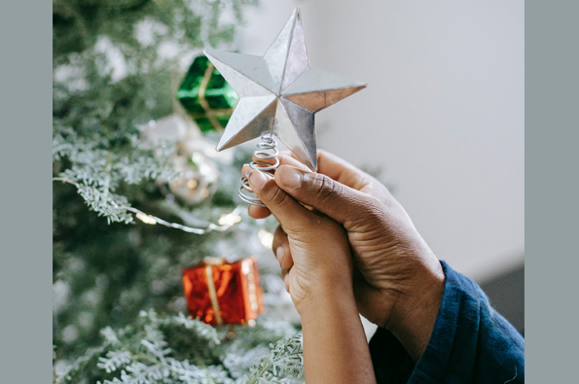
Query: The silver star tree topper width? Answer in m.
Result: The silver star tree topper measures 0.120 m across.
Query: Longest side of the spiral wire coil — how long? Answer in m.
Result: Along its longest axis, the spiral wire coil measures 0.068 m.
Query: Guess how far the spiral wire coil is from the lens. Answer in m.
Result: The spiral wire coil sits 0.347 m from the camera.
